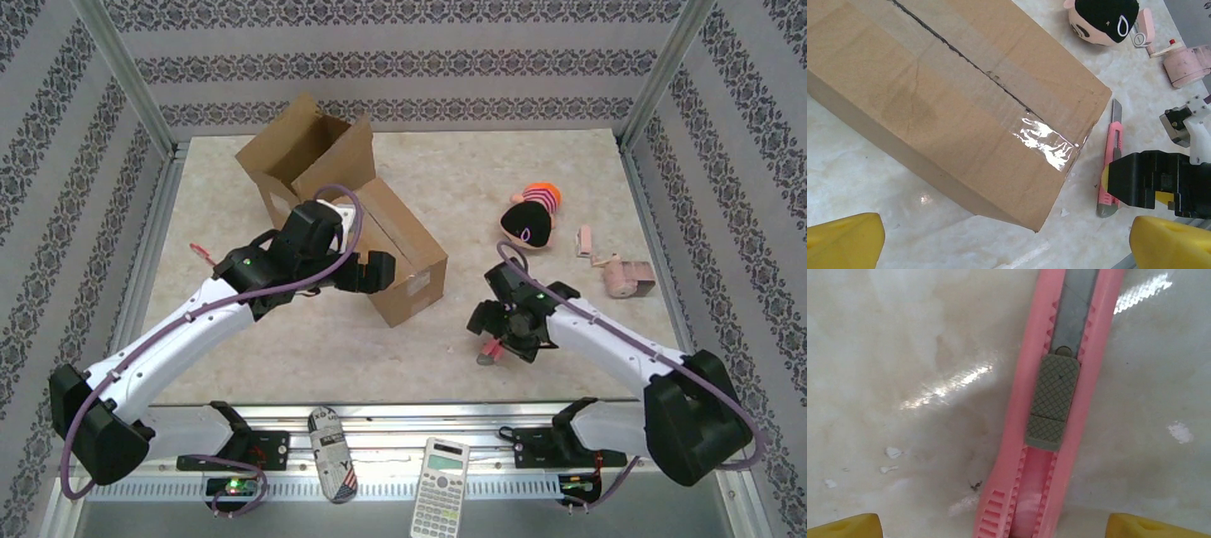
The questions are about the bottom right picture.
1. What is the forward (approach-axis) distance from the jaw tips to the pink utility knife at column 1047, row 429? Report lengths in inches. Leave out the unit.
0.6
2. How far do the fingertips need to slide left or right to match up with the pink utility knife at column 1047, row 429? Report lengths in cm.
1.9 right
